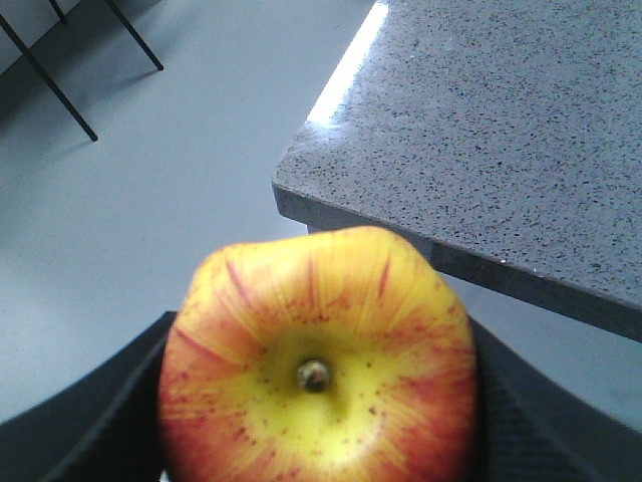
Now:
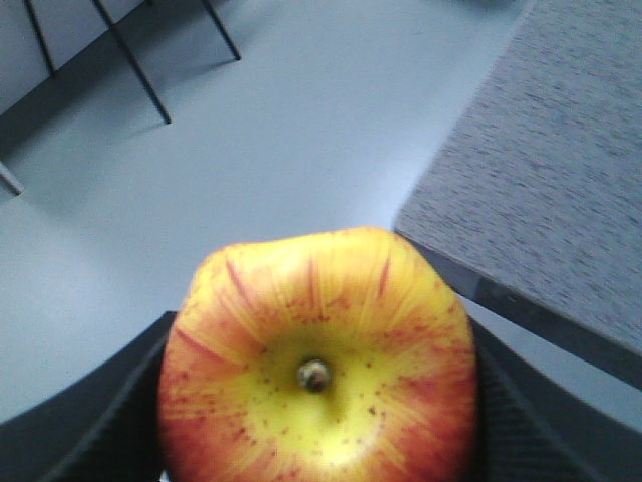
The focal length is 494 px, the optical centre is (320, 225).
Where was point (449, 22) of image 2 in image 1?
[364, 13]
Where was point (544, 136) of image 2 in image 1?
[404, 87]
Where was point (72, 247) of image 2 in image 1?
[9, 276]
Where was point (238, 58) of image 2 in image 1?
[160, 68]
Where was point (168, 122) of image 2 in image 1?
[94, 139]
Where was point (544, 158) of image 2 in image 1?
[404, 106]
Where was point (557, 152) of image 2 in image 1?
[415, 100]
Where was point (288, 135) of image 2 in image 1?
[219, 137]
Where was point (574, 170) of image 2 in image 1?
[430, 113]
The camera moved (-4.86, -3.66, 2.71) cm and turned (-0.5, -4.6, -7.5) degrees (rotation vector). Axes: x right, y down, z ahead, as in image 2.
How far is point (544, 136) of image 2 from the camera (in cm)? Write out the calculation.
In image 1: (404, 87)
Lens distortion: small
Corrected for the turn = (404, 87) rotated by (0.5, 4.6, 7.5) degrees = (464, 95)
Disparity in x = 464 - 544 = -80 px
Pixels from centre = 464 - 320 = 144 px
Depth = (focal length * move right - pixels from centre * move ahead) / disparity = (494 * (-4.86) - 144 * 2.71) / (-80) = (-2400.84 - 390.24) / (-80) = -2791.08 / (-80) = 34.9 cm
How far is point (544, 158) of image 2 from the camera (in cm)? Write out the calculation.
In image 1: (404, 106)
Lens distortion: small
Corrected for the turn = (404, 106) rotated by (0.5, 4.6, 7.5) degrees = (461, 114)
Disparity in x = 461 - 544 = -83 px
Pixels from centre = 461 - 320 = 141 px
Depth = (focal length * move right - pixels from centre * move ahead) / disparity = (494 * (-4.86) - 141 * 2.71) / (-83) = (-2400.84 - 382.11) / (-83) = -2782.95 / (-83) = 33.5 cm
